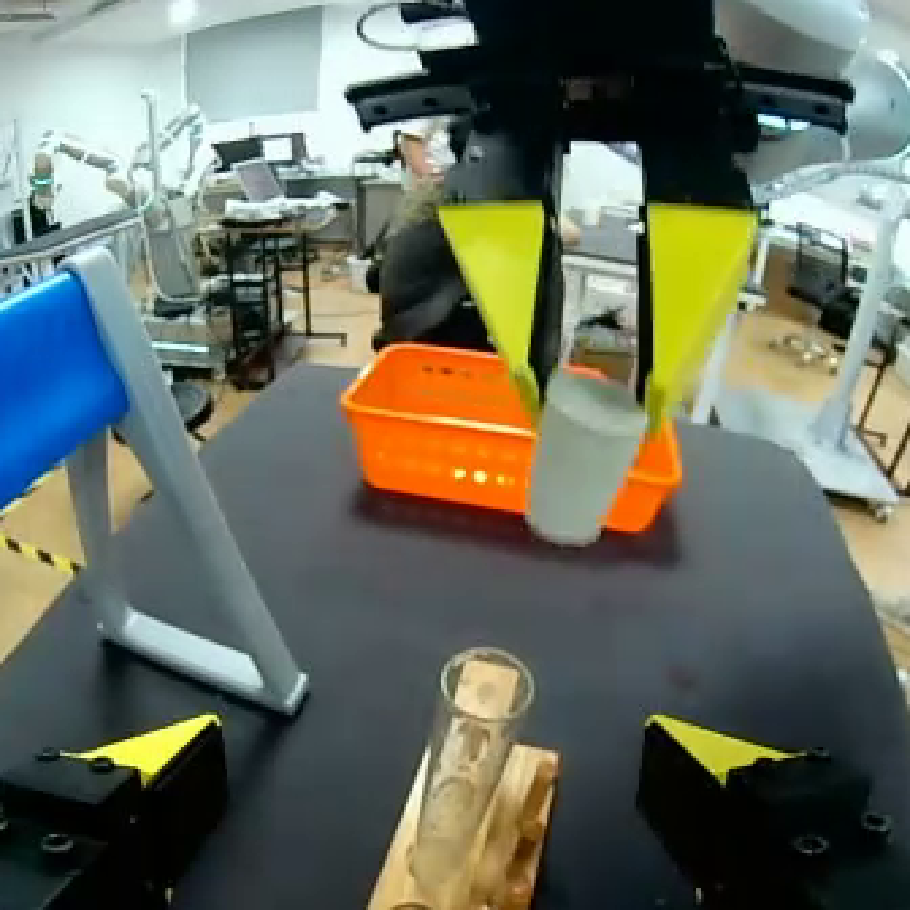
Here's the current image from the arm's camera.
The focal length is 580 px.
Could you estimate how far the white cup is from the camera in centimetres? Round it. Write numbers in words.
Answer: nine centimetres
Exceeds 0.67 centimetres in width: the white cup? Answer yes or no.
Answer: yes
